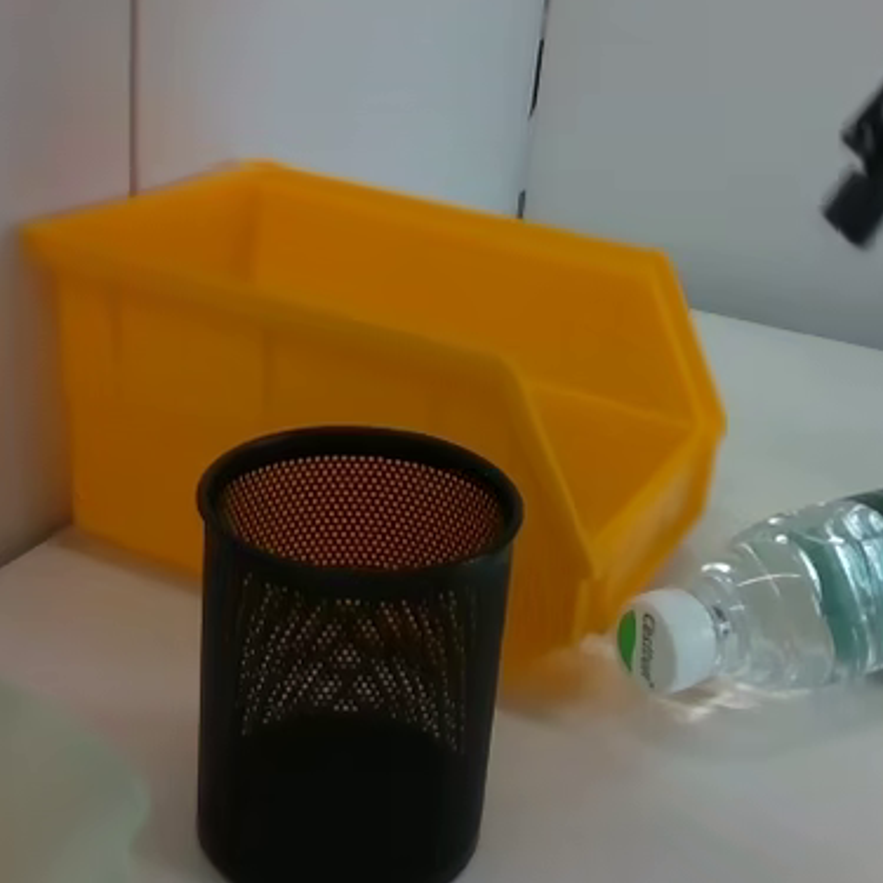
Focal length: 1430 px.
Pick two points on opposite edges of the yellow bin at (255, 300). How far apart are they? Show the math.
Actual size ≈ 23.8 cm
Edges: (62, 342), (707, 488)
Size in pixels = √((707 - 62)² + (488 - 342)²) = 661 px
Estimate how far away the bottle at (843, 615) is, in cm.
46.8
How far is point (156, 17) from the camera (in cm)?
51.4
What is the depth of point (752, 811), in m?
0.431
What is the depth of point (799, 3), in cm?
80.3
